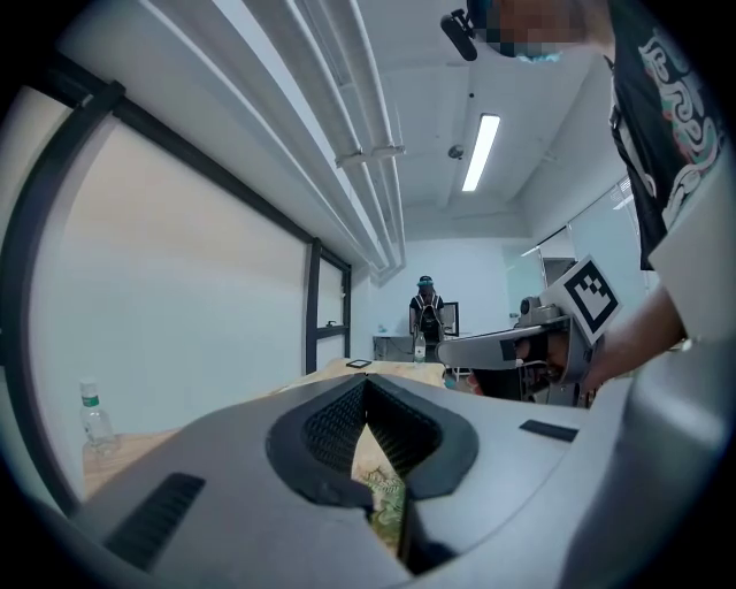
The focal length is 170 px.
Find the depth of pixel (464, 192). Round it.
I'd estimate 2.91 m.
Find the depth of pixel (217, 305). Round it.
I'd estimate 0.73 m.
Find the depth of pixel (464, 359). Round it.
I'd estimate 0.14 m.
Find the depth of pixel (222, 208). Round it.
I'd estimate 0.73 m.
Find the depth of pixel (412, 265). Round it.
I'd estimate 3.27 m.
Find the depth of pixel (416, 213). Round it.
I'd estimate 3.41 m.
